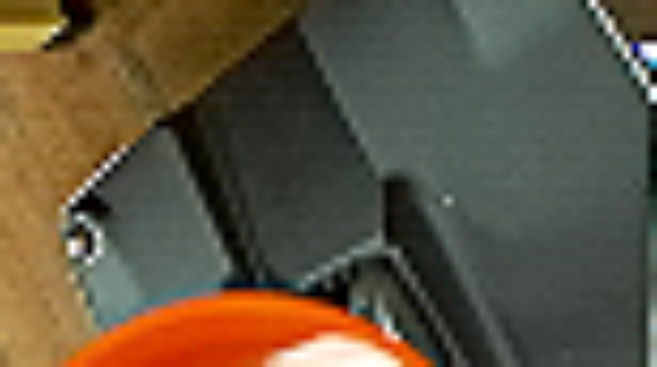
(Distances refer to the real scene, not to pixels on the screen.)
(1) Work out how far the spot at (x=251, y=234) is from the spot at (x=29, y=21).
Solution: Around 0.507 meters.
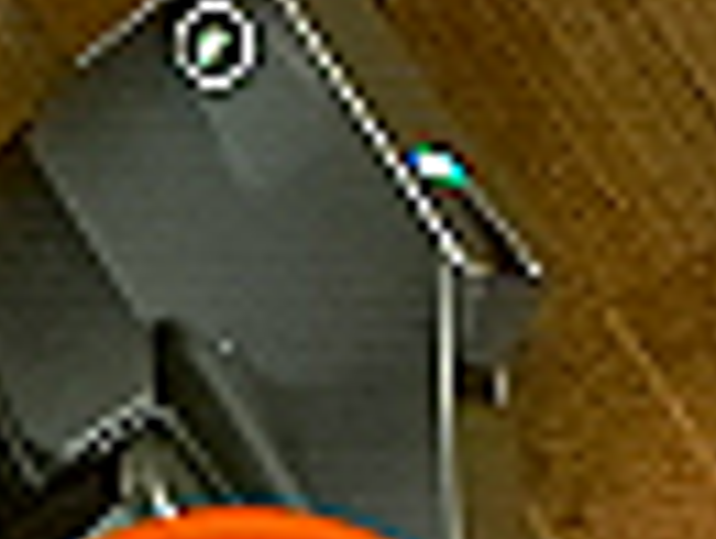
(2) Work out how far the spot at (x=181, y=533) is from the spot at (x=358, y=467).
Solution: Around 0.564 meters.
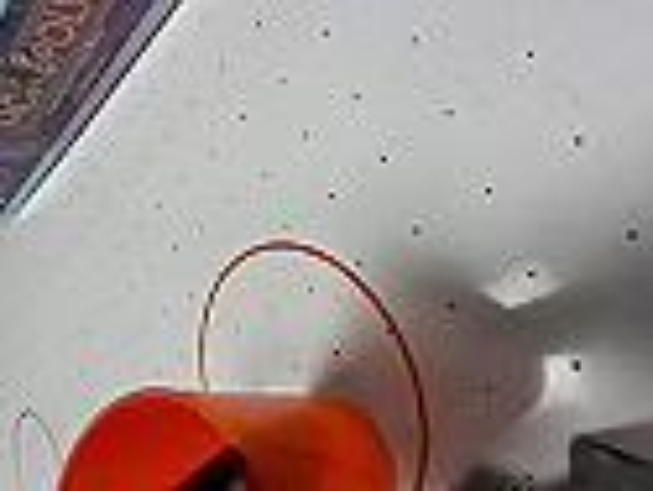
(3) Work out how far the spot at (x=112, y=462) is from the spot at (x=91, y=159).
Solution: Around 0.203 meters.
